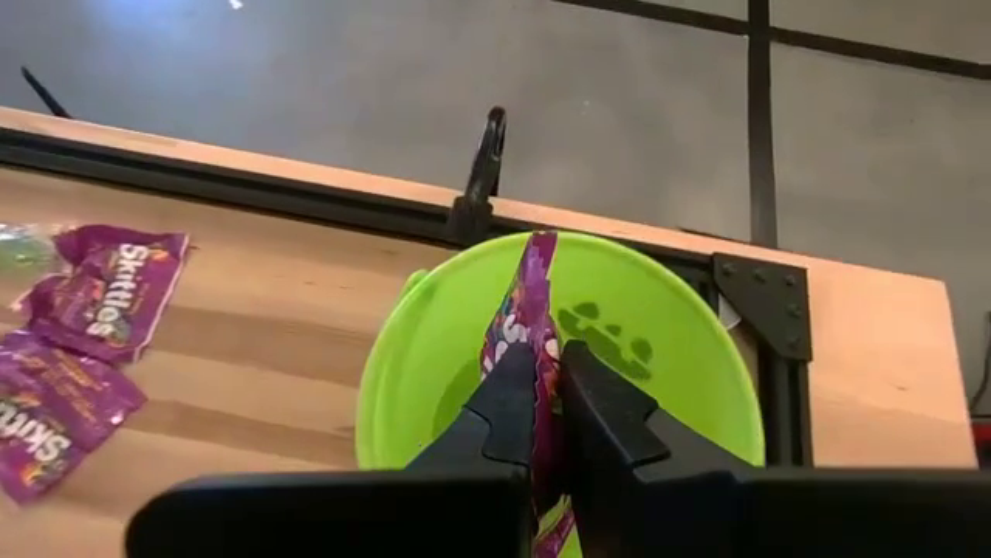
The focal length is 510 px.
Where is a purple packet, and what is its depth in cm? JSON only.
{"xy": [95, 396], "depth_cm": 27.6}
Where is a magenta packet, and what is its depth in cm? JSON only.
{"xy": [95, 307], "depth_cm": 29.0}
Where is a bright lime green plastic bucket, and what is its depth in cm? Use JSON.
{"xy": [624, 304], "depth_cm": 21.8}
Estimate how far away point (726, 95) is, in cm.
151.7
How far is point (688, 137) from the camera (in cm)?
144.4
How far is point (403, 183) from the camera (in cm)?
33.6
